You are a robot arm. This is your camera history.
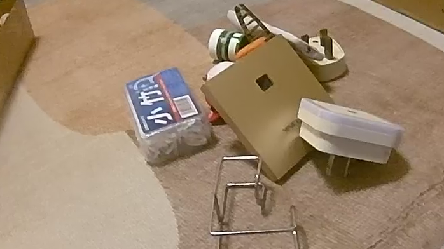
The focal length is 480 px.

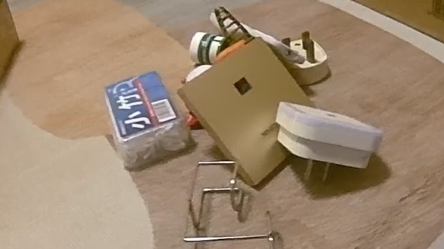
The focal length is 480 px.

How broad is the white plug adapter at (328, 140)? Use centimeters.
3.3 cm
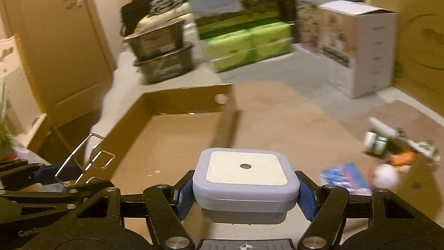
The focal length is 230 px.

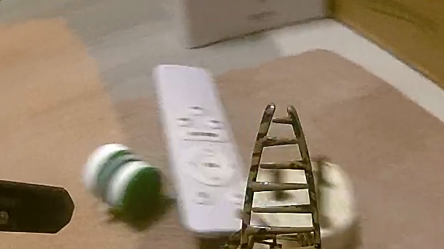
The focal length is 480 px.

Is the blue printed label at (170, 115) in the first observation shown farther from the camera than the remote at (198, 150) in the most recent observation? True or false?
True
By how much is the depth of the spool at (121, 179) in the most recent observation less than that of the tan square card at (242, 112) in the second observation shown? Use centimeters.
12.0 cm
